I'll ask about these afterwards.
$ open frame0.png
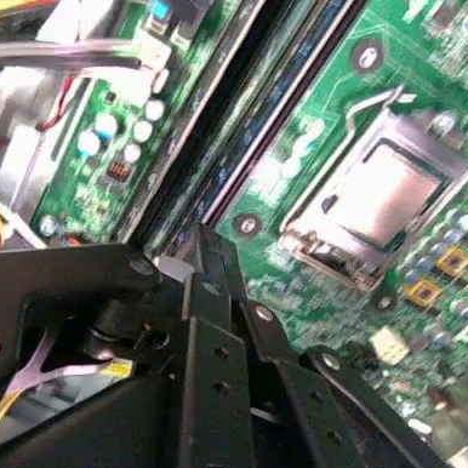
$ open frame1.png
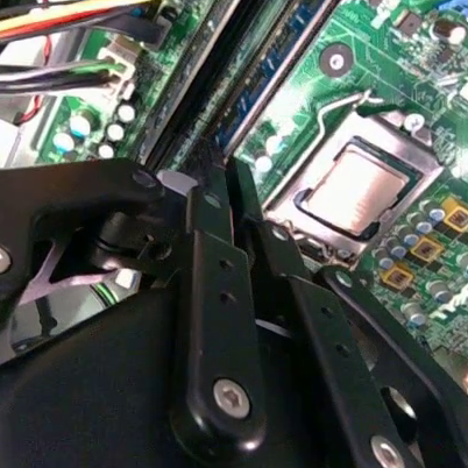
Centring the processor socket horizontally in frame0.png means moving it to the left.
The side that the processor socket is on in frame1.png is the right.
